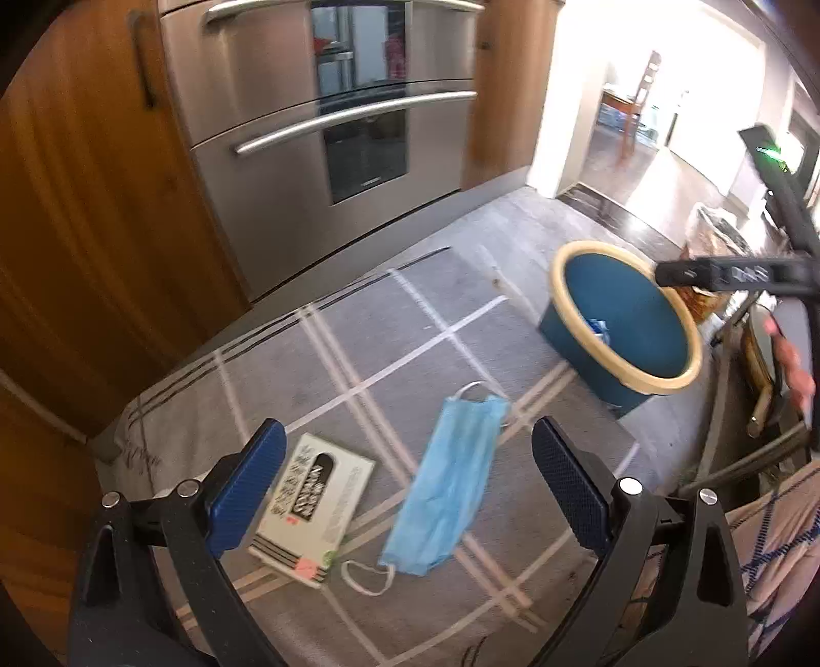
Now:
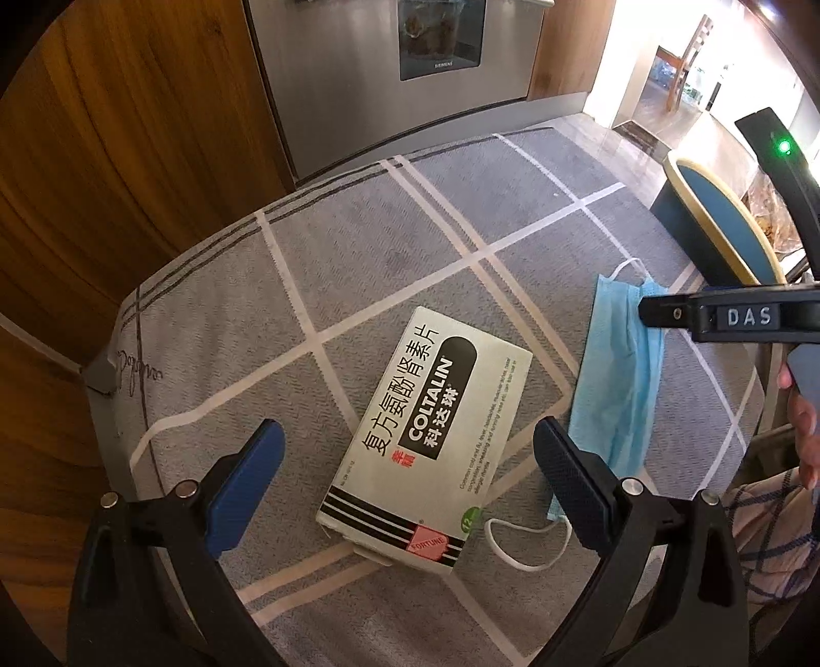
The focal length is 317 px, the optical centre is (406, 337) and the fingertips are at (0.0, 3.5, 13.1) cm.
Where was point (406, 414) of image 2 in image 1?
[294, 497]
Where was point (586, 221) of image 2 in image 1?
[449, 349]
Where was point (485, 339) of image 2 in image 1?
[343, 454]
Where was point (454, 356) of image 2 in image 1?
[323, 464]
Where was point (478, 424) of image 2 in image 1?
[334, 504]
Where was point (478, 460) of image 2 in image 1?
[333, 525]
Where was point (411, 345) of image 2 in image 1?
[298, 457]
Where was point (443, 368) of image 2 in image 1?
[316, 471]
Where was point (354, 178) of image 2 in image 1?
[278, 327]
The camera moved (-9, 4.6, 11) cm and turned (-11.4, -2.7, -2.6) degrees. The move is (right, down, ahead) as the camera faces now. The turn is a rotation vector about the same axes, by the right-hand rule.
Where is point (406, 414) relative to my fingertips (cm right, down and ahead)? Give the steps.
In image 1: (294, 497)
Lens distortion: too large to triangulate
Depth ≈ 15.1 cm
Right of the camera = (x - centre x) * depth / focal length = (406 - 406) * 15.1 / 317 = 0.0 cm
Down from the camera = (y - centre y) * depth / focal length = (414 - 337) * 15.1 / 317 = 3.7 cm
From the fingertips = (right, down, depth) - fingertips = (0.0, 3.7, 15.1) - (0.0, 3.5, 13.1) = (0.0, 0.2, 2.0) cm
Would closing now pinch that exact spot? no
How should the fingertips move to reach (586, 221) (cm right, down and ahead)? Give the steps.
In image 1: (449, 349)
Lens distortion: too large to triangulate
Depth ≈ 22.5 cm
Right of the camera ≈ 15.4 cm
Down from the camera ≈ -9.9 cm
From the fingertips = (right, down, depth) - fingertips = (15.4, -9.9, 22.5) - (0.0, 3.5, 13.1) = (15.4, -13.4, 9.4) cm
Would closing now pinch that exact spot? no
